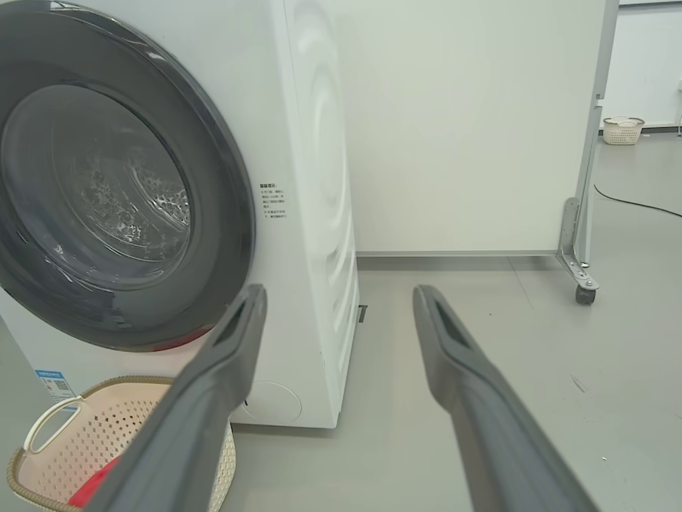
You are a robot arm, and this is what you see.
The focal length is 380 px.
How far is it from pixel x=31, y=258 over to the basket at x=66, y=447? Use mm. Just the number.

305

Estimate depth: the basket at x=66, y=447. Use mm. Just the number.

549

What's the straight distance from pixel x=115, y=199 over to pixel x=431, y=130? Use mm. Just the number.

739

